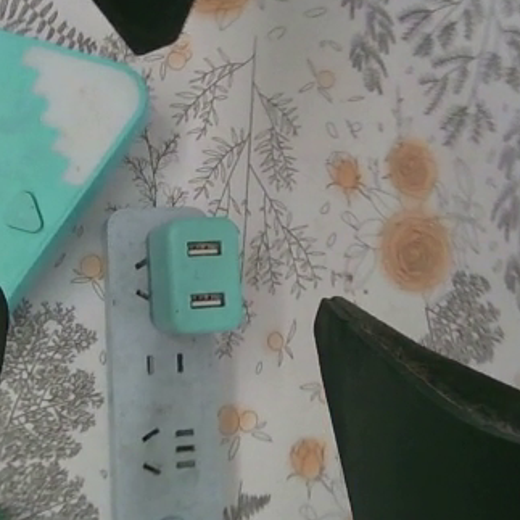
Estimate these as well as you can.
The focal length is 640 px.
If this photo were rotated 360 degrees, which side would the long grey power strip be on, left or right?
left

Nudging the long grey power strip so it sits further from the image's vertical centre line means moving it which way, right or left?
left

